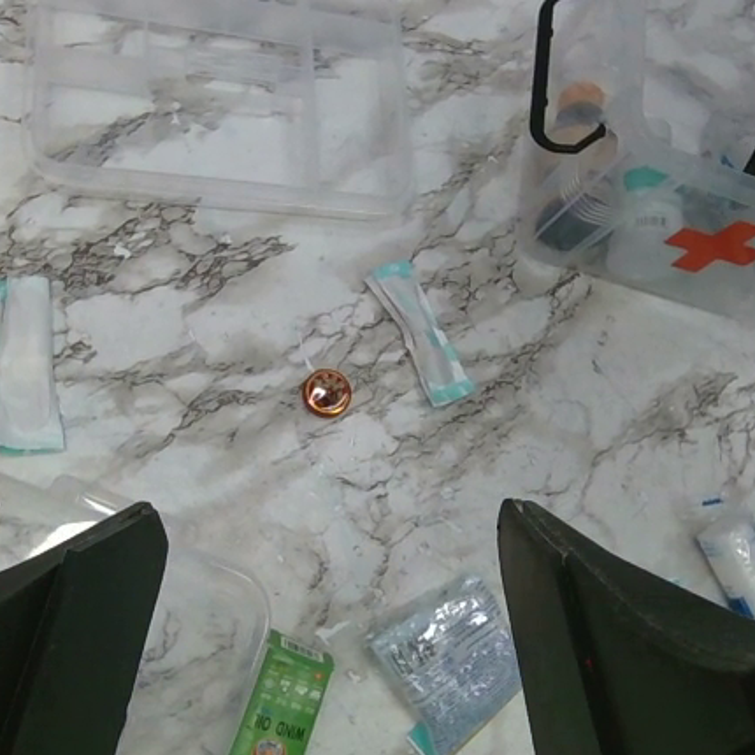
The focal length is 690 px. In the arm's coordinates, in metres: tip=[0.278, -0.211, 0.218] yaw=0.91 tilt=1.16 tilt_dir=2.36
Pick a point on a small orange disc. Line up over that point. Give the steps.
Small orange disc: at (327, 390)
Where the gripper would land: (232, 573)
Offset right in the image: about 0.045 m
Offset up in the image: about 0.096 m
Image right, in the arm's axes = (cos(yaw), sin(yaw)) = (cos(0.91), sin(0.91)) = (0.614, 0.790)
Image up, in the arm's axes = (-sin(yaw), cos(yaw)) = (-0.790, 0.614)
Move = offset right * image right + offset up * image up = 0.045 * (0.614, 0.790) + 0.096 * (-0.790, 0.614) = (-0.048, 0.094) m
New position = tip + move = (0.278, -0.211) + (-0.048, 0.094) = (0.230, -0.117) m
Distance to move = sqrt((-0.048)^2 + 0.094^2) = 0.106 m
Lined up already (within 0.02 m)? 0.106 >= 0.02, so no
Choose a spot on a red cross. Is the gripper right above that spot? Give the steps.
Red cross: at (701, 246)
Where the gripper would land: (232, 573)
Offset right in the image: about 0.252 m
Offset up in the image: about 0.183 m
Image right, in the arm's axes = (cos(yaw), sin(yaw)) = (cos(0.91), sin(0.91)) = (0.614, 0.790)
Image up, in the arm's axes = (-sin(yaw), cos(yaw)) = (-0.790, 0.614)
Move = offset right * image right + offset up * image up = 0.252 * (0.614, 0.790) + 0.183 * (-0.790, 0.614) = (0.010, 0.311) m
New position = tip + move = (0.278, -0.211) + (0.010, 0.311) = (0.288, 0.100) m
Distance to move = sqrt(0.010^2 + 0.311^2) = 0.311 m
Lined up (within 0.02 m)? 0.311 >= 0.02, so no
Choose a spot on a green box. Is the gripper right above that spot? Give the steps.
Green box: at (276, 727)
Where the gripper would land: (232, 573)
Offset right in the image: about 0.021 m
Offset up in the image: about -0.069 m
Image right, in the arm's axes = (cos(yaw), sin(yaw)) = (cos(0.91), sin(0.91)) = (0.614, 0.790)
Image up, in the arm's axes = (-sin(yaw), cos(yaw)) = (-0.790, 0.614)
Move = offset right * image right + offset up * image up = 0.021 * (0.614, 0.790) + (-0.069) * (-0.790, 0.614) = (0.067, -0.026) m
New position = tip + move = (0.278, -0.211) + (0.067, -0.026) = (0.345, -0.237) m
Distance to move = sqrt(0.067^2 + (-0.026)^2) = 0.072 m
Lined up (within 0.02 m)? 0.072 >= 0.02, so no
